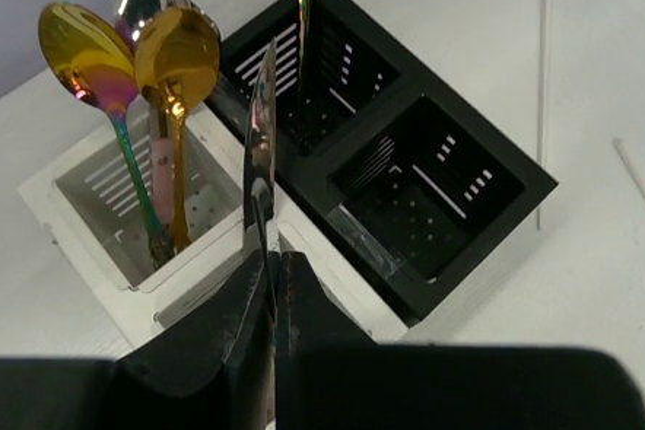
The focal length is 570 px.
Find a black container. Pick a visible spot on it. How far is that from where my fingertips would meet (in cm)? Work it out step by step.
Where the fingertips would meet: at (275, 263), depth: about 14.9 cm
Black container: at (404, 175), depth: about 41.1 cm
Forward = object depth - fingertip depth = 41.1 - 14.9 = 26.2 cm
Right of the fingertips: about 8.4 cm
Down from the fingertips: about -3.3 cm
Total distance = sqrt(forward^2 + right^2 + down^2) = sqrt(26.2^2 + 8.4^2 + (-3.3)^2) = 27.7 cm
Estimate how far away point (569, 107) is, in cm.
46.0
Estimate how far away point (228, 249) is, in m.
0.285
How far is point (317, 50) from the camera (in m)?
0.381
